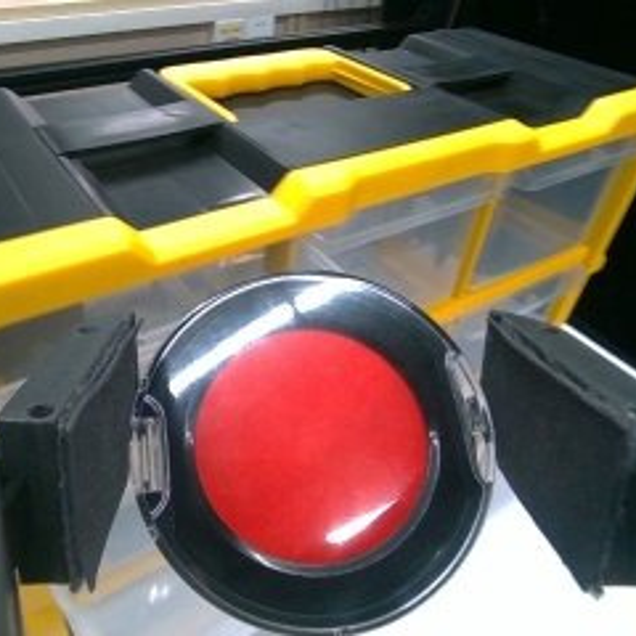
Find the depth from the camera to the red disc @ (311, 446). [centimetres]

8.0 centimeters

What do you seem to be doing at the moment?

I seem to be lining up my gripper to grasp or release a round case.

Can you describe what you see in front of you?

A round black case with a clear cover and a red center sits between two dark gripper jaws, in front of a black and yellow storage box with clear drawers.

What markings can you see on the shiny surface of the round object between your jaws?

It has bright white streaks of reflected light.

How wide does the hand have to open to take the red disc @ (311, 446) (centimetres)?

3.3 centimeters

